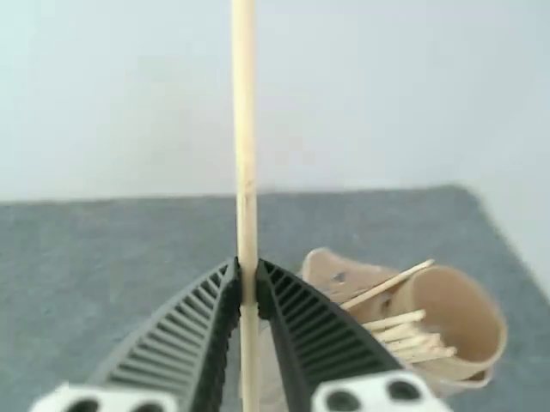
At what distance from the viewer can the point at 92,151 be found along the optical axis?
0.41m

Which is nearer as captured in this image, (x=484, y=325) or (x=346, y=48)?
(x=484, y=325)

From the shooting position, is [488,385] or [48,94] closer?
[48,94]

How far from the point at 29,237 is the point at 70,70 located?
0.589ft

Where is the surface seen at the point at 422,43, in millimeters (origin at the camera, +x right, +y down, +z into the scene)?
(164, -181, 430)

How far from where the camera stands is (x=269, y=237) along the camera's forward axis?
505 mm

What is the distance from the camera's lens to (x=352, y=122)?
0.49 meters

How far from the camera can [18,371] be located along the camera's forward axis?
32.1 cm

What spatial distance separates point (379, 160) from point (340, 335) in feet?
1.69

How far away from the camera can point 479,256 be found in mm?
626

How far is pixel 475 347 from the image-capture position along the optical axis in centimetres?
29.5

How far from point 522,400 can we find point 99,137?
22.59 inches

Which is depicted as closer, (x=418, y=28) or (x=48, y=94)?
(x=48, y=94)

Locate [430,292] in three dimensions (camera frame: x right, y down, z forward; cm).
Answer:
(12.5, 6.8, 30.9)

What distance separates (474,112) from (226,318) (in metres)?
0.57

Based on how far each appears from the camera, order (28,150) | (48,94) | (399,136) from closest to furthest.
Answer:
(48,94) → (28,150) → (399,136)

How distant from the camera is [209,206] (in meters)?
0.51

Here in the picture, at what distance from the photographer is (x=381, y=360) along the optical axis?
0.276 ft

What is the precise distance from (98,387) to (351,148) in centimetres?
49.3

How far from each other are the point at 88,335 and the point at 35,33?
0.26m

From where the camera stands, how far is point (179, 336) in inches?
3.62

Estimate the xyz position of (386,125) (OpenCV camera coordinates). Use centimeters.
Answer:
(15.2, -10.9, 52.2)

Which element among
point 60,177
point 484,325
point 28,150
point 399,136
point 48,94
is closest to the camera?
point 484,325
